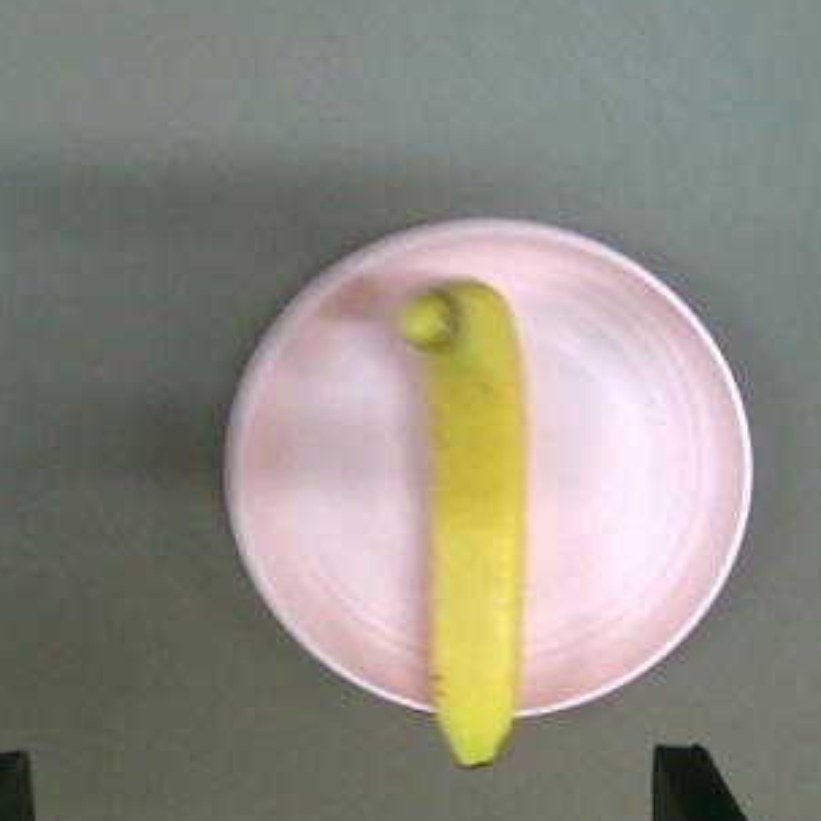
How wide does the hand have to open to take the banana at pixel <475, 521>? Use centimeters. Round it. About 4 centimeters
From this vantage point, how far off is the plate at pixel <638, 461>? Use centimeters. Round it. About 41 centimeters
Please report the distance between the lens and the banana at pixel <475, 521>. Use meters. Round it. About 0.38 meters
